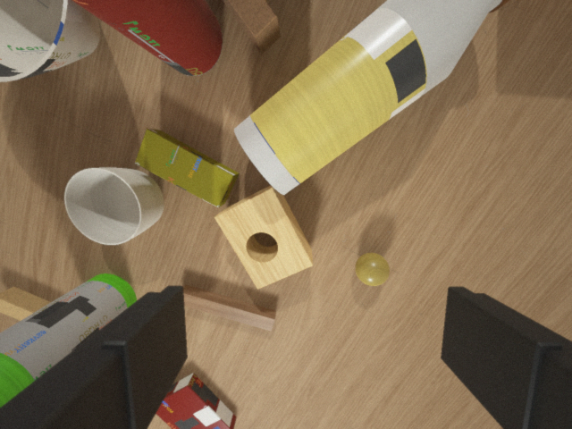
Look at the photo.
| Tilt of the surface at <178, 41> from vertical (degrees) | 0 |
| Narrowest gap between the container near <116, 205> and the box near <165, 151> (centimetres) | 0.9 |
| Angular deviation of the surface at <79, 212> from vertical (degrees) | 2 |
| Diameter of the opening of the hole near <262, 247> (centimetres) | 2.8 |
